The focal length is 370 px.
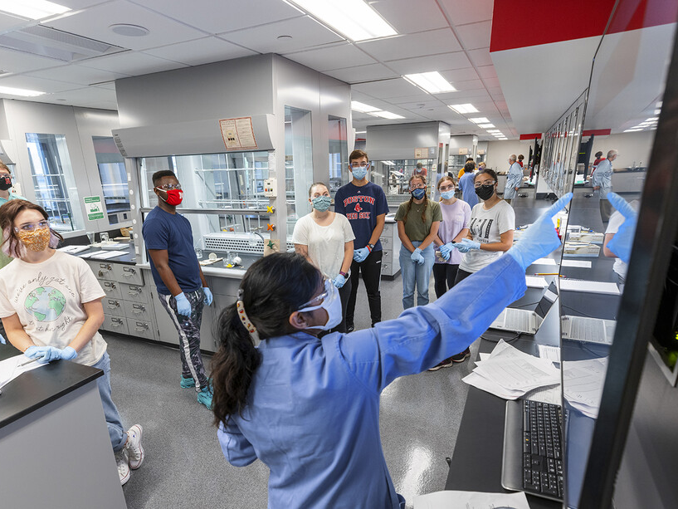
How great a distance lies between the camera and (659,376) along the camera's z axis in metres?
0.92

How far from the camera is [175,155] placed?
329cm

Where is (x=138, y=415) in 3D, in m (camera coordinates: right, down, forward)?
(-1.45, 1.16, 2.61)

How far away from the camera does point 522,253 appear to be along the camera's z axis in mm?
1083

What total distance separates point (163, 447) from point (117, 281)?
1920mm

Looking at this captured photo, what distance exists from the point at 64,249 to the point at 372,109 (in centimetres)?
498

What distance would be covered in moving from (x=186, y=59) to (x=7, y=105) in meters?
2.97

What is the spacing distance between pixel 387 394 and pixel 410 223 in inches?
59.2

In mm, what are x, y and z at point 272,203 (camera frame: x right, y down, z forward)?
(-591, -442, 3235)

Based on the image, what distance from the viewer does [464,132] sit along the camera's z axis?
12.2m

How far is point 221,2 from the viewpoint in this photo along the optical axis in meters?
2.07

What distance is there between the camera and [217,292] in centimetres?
334

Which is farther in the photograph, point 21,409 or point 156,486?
point 156,486

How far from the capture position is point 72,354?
167cm

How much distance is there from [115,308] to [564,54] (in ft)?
14.3

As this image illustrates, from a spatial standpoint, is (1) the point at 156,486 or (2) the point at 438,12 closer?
(1) the point at 156,486

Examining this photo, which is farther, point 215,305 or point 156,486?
point 215,305

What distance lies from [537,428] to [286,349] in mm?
842

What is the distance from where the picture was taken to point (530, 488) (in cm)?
100

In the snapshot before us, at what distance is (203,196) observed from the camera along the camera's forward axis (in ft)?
12.1

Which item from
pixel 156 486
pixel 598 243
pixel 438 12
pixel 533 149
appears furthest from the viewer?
pixel 533 149

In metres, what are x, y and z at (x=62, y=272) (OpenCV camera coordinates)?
(-1.34, 0.09, 1.73)

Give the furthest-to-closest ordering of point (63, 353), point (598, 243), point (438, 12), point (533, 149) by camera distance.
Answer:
point (533, 149) → point (438, 12) → point (63, 353) → point (598, 243)
